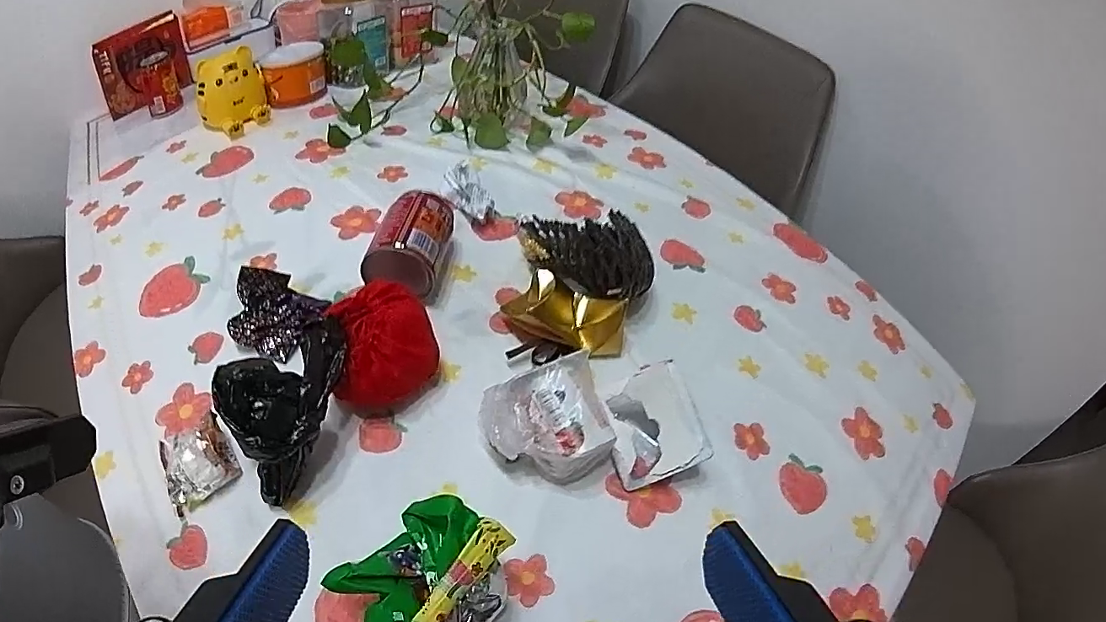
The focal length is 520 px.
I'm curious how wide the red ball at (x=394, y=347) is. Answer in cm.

Around 6.3 cm across.

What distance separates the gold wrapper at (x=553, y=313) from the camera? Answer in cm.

40.2 cm from the camera.

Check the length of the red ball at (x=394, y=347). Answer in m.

Somewhere around 0.093 m.

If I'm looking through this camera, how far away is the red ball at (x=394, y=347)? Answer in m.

Its depth is about 0.348 m.

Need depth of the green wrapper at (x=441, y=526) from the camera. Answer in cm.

Close to 27.9 cm.

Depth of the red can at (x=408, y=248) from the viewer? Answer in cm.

39.8 cm from the camera.

